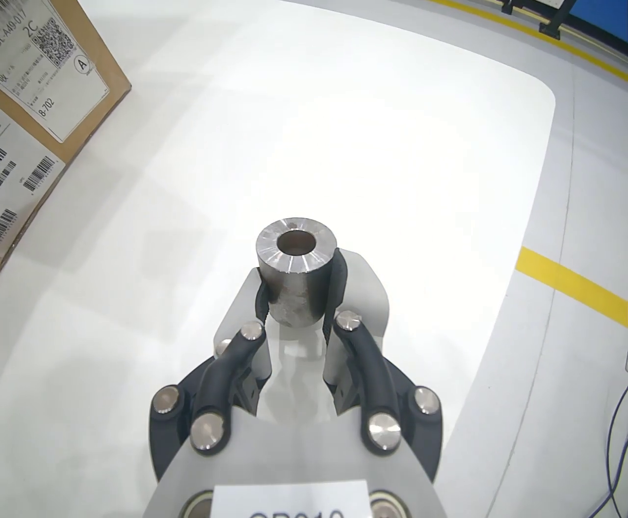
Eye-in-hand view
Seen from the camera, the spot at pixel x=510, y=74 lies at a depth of 9 inches.
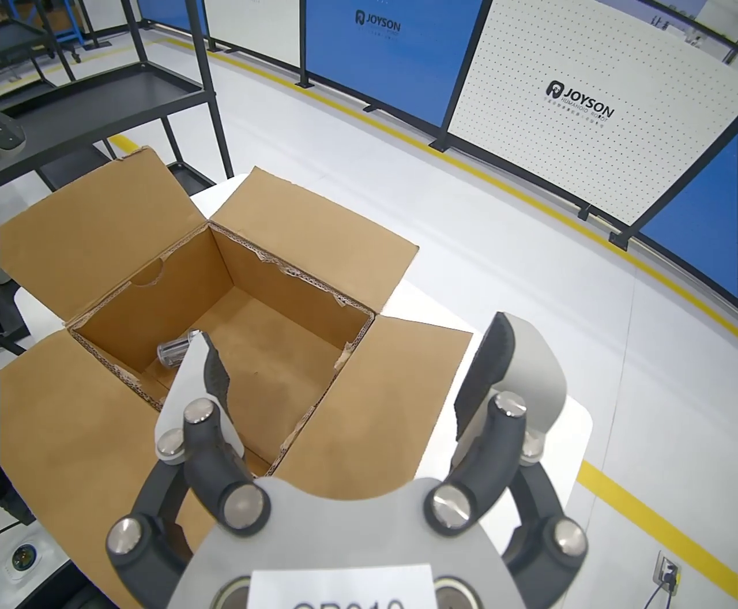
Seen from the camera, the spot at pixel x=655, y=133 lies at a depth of 56 inches.
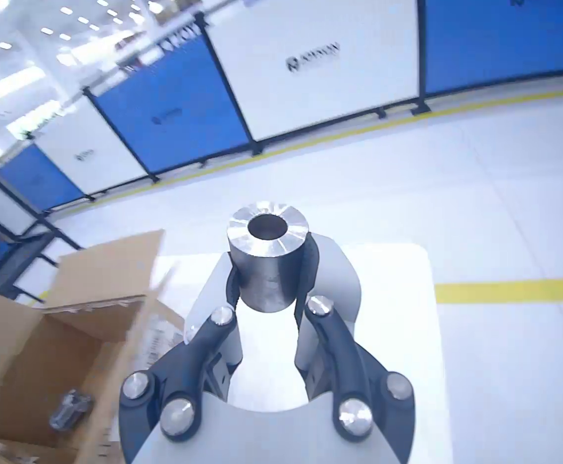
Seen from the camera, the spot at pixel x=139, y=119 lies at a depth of 101 inches.
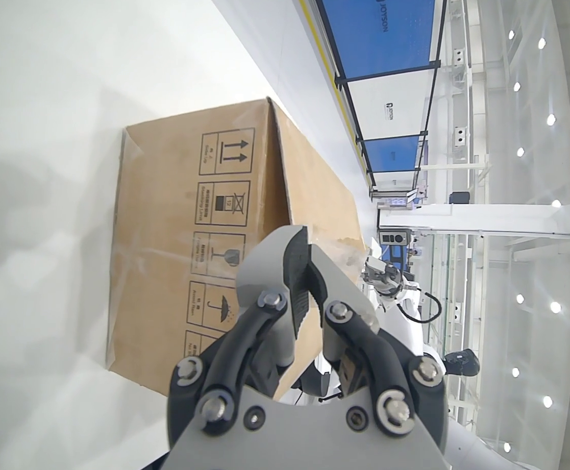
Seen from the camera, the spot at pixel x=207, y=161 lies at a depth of 8 inches.
